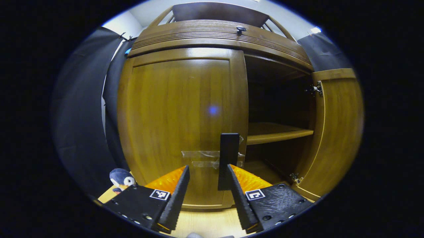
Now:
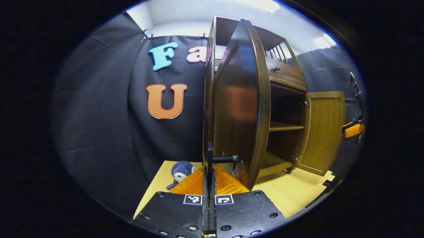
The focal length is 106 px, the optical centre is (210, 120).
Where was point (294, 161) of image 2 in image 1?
[293, 182]
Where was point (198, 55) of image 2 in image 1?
hidden
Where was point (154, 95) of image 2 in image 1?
hidden
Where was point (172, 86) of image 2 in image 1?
hidden
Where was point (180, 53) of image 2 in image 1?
hidden
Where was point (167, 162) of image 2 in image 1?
hidden
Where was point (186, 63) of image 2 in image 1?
hidden
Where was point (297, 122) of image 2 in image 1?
[303, 122]
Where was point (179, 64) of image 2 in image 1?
hidden
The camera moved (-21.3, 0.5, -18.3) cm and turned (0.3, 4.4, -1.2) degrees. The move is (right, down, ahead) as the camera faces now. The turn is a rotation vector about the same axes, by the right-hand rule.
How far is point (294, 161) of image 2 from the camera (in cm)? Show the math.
Match in image 1: (293, 182)
Lens distortion: too large to triangulate
Estimated depth ≈ 44.2 cm
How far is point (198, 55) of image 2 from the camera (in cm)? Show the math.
Match in image 1: hidden, so can't triangulate
Estimated depth ≈ 70.6 cm
